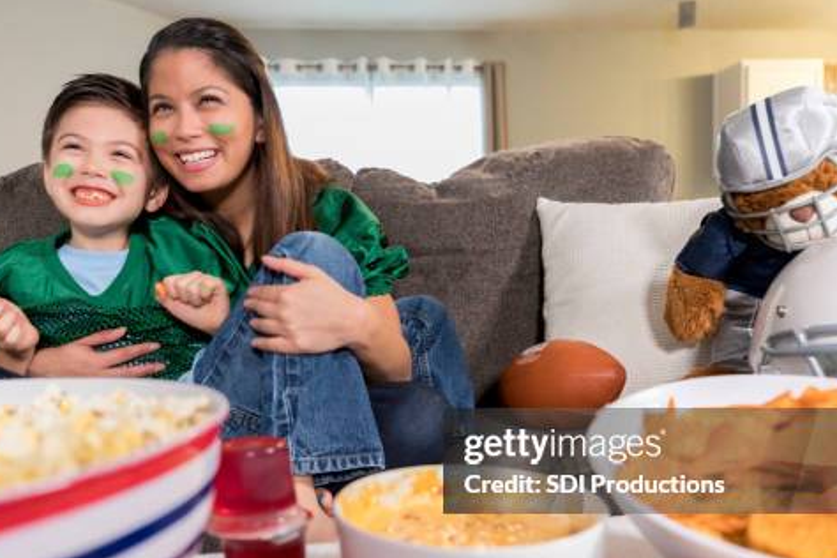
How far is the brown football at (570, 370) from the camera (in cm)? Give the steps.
Edges: (501, 375), (626, 375)
Actual size ~ 21.8 cm
Size in the image = 626 - 501 = 125 px
Focal length ~ 750 px
Distance from the camera = focal length * actual size / size in the image = 750 * 21.8 / 125 = 130.8 cm
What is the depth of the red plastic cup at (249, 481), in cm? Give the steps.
Edges: (214, 482), (294, 482)
Actual size ~ 5.2 cm
Size in the image = 294 - 214 = 80 px
Distance from the camera = focal length * actual size / size in the image = 750 * 5.2 / 80 = 48.8 cm
